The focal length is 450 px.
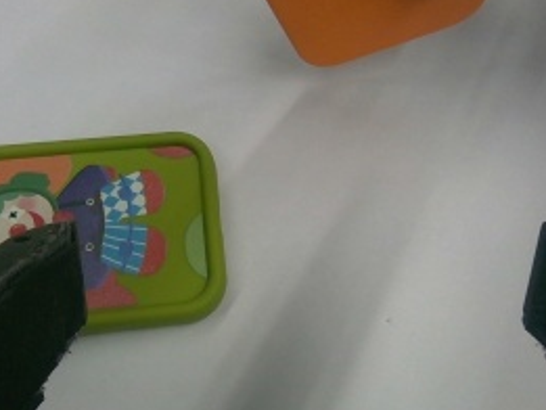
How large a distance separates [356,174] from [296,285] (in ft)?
0.184

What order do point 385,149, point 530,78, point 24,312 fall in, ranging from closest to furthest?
point 24,312, point 385,149, point 530,78

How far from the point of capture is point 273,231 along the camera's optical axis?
18.0cm

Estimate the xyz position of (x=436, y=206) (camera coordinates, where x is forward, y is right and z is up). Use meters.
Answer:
(0.192, 0.068, 0.000)

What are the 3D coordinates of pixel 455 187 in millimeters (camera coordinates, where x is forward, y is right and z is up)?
(196, 78, 8)

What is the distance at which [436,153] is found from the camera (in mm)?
203

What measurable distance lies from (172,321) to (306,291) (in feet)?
0.165

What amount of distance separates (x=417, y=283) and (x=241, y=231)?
0.071 m

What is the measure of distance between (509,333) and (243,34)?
0.176 metres

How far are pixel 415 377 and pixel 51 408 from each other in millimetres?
124

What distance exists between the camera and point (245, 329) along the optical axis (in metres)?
0.163

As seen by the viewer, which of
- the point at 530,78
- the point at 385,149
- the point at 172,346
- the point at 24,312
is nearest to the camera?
the point at 24,312

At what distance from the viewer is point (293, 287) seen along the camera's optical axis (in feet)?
0.562

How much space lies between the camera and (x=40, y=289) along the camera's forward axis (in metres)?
0.070

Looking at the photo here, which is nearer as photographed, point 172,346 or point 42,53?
point 172,346

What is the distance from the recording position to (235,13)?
229mm

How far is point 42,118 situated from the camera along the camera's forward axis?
0.194 metres

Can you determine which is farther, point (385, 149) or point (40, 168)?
point (385, 149)

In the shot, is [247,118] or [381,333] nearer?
[381,333]

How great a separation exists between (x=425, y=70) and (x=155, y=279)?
16.2 cm

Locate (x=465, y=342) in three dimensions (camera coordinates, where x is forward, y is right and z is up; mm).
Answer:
(168, 71, -51)

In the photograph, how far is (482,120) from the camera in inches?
8.38

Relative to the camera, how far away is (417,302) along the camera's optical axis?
0.567 ft
